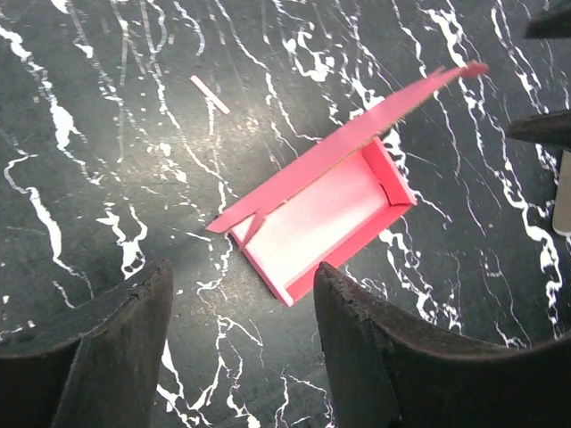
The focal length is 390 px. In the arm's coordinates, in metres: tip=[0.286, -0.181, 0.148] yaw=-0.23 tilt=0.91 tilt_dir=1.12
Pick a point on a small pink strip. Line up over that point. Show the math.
Small pink strip: at (206, 91)
Where the gripper would land: (195, 242)
Gap right in the picture ≈ 0.007 m
Gap up in the picture ≈ 0.109 m
Picture right, in the arm's axes = (cos(yaw), sin(yaw)) = (cos(-0.23), sin(-0.23)) = (0.974, -0.228)
Picture up, in the arm's axes = (-sin(yaw), cos(yaw)) = (0.228, 0.974)
Move = gap right × picture right + gap up × picture up = 0.007 × (0.974, -0.228) + 0.109 × (0.228, 0.974) = (0.032, 0.105) m
Target = tip + move = (0.286, -0.181) + (0.032, 0.105) = (0.318, -0.076) m
Distance to move = √(0.032² + 0.105²) = 0.110 m
Lined up already (within 0.02 m)? 0.110 ≥ 0.02, so no
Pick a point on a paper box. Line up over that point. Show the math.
Paper box: at (314, 214)
Where the gripper would land: (195, 242)
Gap right in the picture ≈ 0.091 m
Gap up in the picture ≈ 0.020 m
Picture right, in the arm's axes = (cos(yaw), sin(yaw)) = (cos(-0.23), sin(-0.23)) = (0.974, -0.228)
Picture up, in the arm's axes = (-sin(yaw), cos(yaw)) = (0.228, 0.974)
Move = gap right × picture right + gap up × picture up = 0.091 × (0.974, -0.228) + 0.020 × (0.228, 0.974) = (0.093, -0.001) m
Target = tip + move = (0.286, -0.181) + (0.093, -0.001) = (0.379, -0.182) m
Distance to move = √(0.093² + (-0.001)²) = 0.093 m
Lined up already (within 0.02 m)? 0.093 ≥ 0.02, so no
